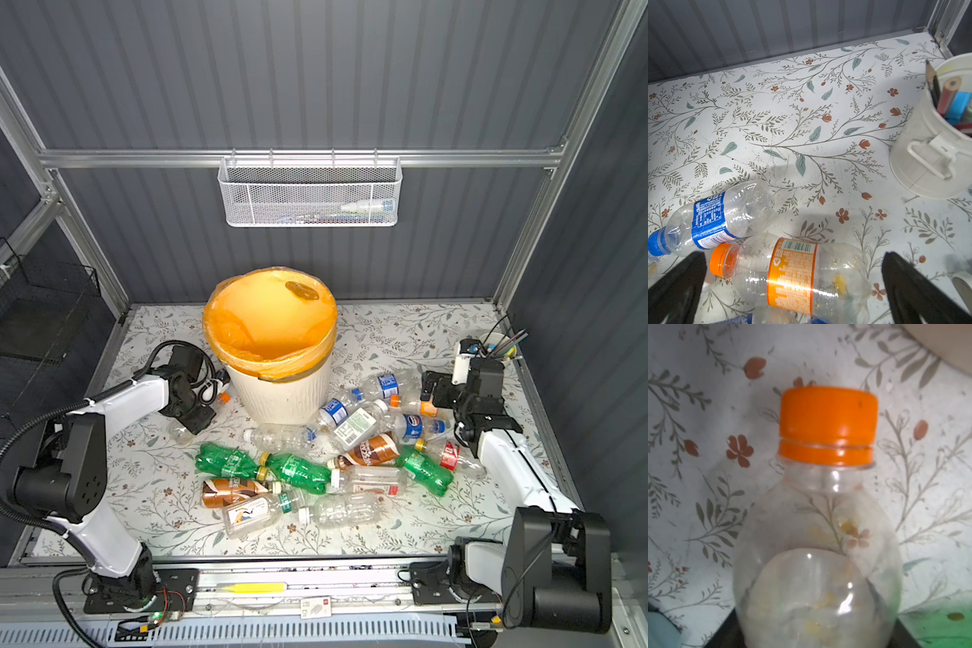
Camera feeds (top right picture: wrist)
The move that takes the tool tip to the orange-labelled bottle seen at 791,277, in its own frame, is 0.001 metres left, 0.071 metres down and 0.036 metres forward.
